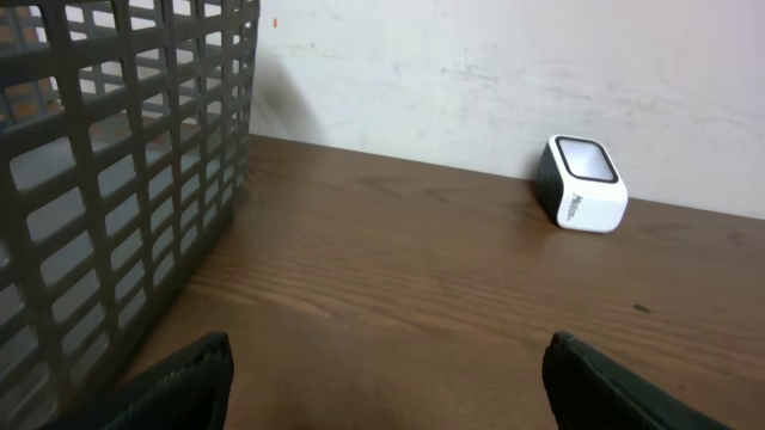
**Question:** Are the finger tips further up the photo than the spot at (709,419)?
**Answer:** yes

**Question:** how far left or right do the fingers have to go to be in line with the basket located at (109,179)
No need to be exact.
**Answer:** 13cm to the left

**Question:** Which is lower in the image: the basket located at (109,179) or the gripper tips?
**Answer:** the gripper tips

